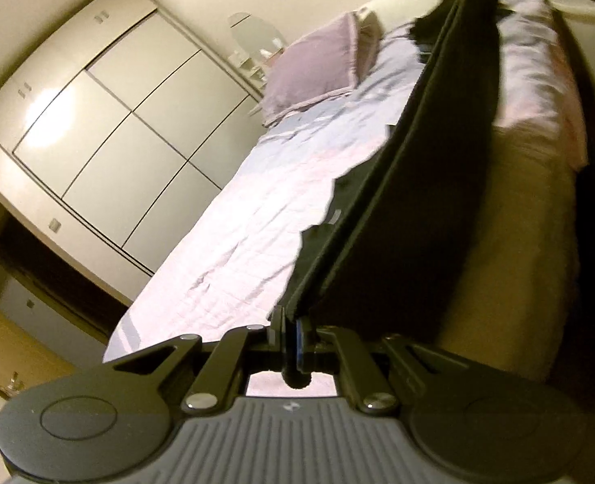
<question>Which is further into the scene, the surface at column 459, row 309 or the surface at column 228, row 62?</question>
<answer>surface at column 228, row 62</answer>
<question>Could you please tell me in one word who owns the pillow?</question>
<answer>Unknown</answer>
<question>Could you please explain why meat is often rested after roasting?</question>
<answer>Resting lets the juices settle back through the meat, so fewer run out when it is carved.</answer>
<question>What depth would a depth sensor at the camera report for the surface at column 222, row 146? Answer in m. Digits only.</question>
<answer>2.371</answer>
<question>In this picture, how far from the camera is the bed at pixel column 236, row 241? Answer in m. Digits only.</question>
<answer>0.940</answer>
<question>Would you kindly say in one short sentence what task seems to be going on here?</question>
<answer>The gripper seems to be lifting or moving a dark piece of fabric, perhaps to fold or tidy it.</answer>
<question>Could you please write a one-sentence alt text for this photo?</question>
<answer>A gripper holds a long piece of dark cloth over a bed in a tilted view of a bedroom.</answer>
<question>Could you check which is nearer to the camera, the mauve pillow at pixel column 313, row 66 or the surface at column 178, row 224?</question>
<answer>mauve pillow at pixel column 313, row 66</answer>
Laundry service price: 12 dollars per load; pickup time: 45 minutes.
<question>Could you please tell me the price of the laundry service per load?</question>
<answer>The laundry service costs 12 dollars per load.</answer>
